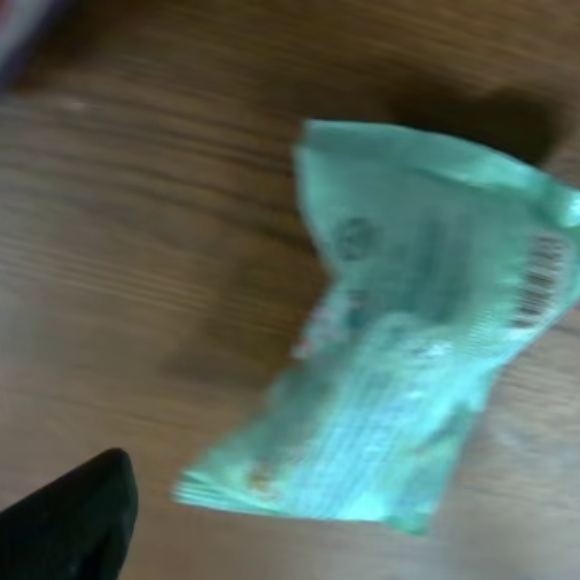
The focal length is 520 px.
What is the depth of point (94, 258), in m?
0.150
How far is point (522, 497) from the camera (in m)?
0.191
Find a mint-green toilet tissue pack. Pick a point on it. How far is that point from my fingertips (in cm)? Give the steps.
Where the fingertips would meet: pixel (356, 480), depth ≈ 9.5 cm
Mint-green toilet tissue pack: pixel (468, 247), depth ≈ 11.4 cm
Ahead = object depth - fingertip depth = 11.4 - 9.5 = 1.9 cm
Right of the fingertips ≈ 2.4 cm
Down from the fingertips ≈ -4.4 cm
Straight-line distance = sqrt(ahead^2 + right^2 + down^2) = sqrt(1.9^2 + 2.4^2 + (-4.4)^2) = 5.4 cm
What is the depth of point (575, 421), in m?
0.178
